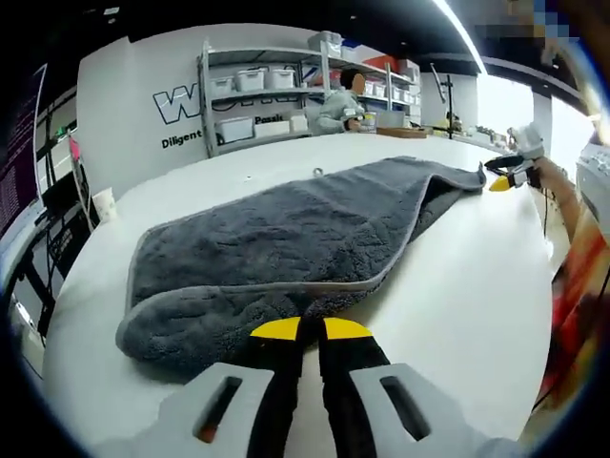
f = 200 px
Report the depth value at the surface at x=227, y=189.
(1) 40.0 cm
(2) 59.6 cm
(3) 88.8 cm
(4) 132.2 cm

1

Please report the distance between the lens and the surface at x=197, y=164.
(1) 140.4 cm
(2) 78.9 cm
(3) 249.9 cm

2

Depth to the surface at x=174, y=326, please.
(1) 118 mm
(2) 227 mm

1

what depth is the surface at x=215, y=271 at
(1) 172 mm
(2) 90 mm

1

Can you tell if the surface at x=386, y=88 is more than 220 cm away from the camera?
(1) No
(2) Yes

2

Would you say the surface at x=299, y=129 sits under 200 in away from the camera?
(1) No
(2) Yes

2

